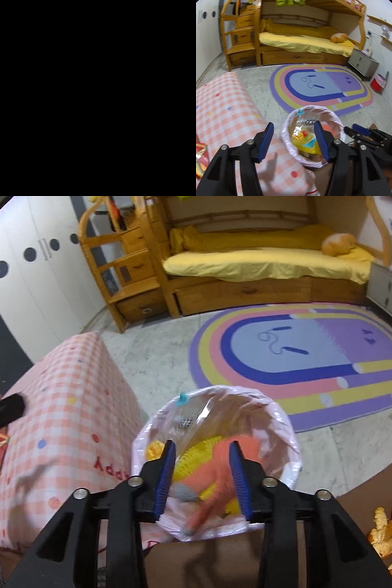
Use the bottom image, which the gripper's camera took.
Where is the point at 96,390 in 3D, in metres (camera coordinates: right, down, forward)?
(-0.192, -0.004, 0.320)

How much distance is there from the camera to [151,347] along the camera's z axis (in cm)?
104.4

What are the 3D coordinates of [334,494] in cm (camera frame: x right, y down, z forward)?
(39.5, 28.8, 35.6)

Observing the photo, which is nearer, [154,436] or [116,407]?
[154,436]

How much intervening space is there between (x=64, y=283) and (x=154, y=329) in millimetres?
1213

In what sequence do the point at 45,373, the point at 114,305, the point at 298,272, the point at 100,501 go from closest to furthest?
the point at 100,501 → the point at 45,373 → the point at 298,272 → the point at 114,305

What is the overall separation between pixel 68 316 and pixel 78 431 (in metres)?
1.770

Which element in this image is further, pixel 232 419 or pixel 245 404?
pixel 232 419

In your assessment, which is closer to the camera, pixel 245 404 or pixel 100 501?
pixel 100 501

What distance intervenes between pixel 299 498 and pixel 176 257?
1.405m

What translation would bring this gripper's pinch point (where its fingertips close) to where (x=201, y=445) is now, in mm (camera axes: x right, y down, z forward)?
(7, 78, 284)

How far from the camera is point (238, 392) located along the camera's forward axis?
328 millimetres

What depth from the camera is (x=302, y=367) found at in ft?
2.233

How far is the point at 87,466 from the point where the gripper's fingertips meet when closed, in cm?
16.0

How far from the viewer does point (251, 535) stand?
163mm

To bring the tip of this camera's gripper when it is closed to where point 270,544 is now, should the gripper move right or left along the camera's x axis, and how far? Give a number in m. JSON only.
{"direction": "right", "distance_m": 0.020}

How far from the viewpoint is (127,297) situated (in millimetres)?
1125

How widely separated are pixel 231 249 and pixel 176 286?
0.680m

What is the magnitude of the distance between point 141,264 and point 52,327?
3.031 ft

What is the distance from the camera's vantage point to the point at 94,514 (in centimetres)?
6.1

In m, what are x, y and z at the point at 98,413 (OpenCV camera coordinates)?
(-0.168, 0.034, 0.285)

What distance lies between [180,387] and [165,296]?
2.349 feet

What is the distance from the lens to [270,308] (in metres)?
1.048

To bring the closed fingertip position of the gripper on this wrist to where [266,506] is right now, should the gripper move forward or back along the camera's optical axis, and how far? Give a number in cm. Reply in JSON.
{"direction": "back", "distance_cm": 6.4}

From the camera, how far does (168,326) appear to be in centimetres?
117.0

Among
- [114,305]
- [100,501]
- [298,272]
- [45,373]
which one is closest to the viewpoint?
[100,501]

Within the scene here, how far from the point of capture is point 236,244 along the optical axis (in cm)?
145.1
